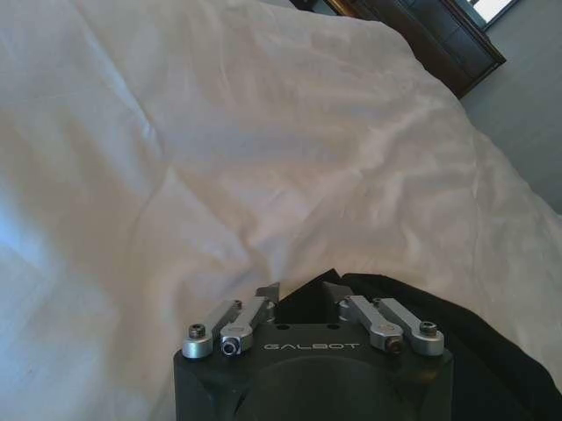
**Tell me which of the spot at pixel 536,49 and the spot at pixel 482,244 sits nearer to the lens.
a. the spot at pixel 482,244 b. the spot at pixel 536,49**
a.

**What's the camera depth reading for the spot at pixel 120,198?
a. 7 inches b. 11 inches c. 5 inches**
a.

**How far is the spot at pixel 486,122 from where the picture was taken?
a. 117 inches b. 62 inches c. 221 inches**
a.

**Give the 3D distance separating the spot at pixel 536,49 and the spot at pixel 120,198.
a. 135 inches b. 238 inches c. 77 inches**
a.

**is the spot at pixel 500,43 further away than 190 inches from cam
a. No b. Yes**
a.

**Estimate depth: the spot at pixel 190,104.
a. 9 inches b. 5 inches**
a.

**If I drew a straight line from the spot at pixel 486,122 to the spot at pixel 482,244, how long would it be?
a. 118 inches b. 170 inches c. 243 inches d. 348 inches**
a.

